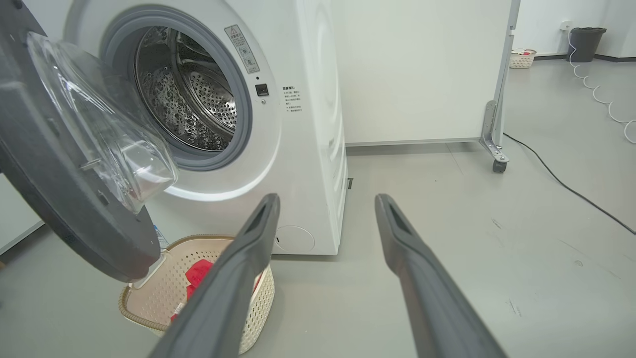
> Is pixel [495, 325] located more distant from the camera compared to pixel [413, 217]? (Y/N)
N.
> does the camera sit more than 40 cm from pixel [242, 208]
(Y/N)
Y.
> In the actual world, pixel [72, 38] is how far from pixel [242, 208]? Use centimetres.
46.1
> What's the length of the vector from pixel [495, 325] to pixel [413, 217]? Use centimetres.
37.5
